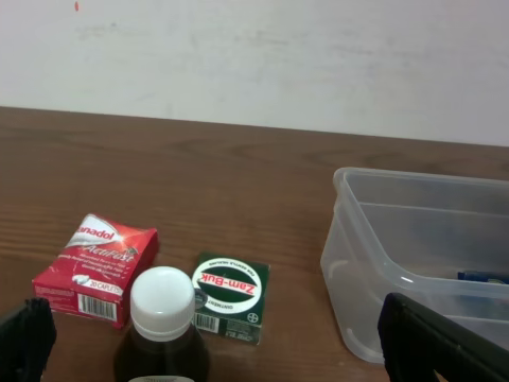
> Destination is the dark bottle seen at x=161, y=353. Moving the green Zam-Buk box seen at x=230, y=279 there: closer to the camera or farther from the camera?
closer
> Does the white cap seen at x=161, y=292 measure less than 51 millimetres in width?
yes
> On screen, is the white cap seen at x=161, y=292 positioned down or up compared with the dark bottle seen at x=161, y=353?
up
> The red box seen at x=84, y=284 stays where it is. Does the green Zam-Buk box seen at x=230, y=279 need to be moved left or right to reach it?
left
